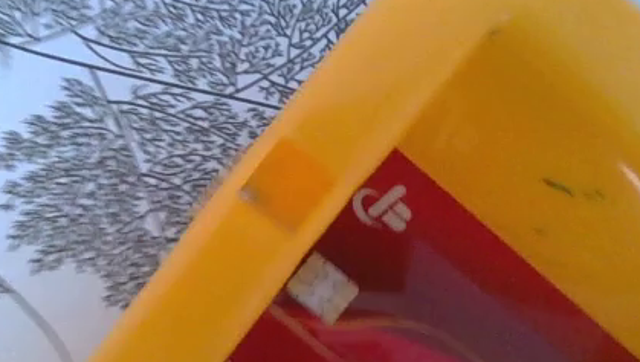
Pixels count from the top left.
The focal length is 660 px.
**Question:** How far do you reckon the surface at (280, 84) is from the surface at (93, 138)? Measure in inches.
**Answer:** 1.6 in

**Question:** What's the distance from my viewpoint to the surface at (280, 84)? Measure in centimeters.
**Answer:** 14.1 cm

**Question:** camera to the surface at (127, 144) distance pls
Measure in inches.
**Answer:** 5.2 in

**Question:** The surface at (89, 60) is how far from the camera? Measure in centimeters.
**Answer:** 13.2 cm

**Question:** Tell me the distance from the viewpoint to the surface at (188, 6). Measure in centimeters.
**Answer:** 13.7 cm

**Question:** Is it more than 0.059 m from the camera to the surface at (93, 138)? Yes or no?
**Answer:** Yes

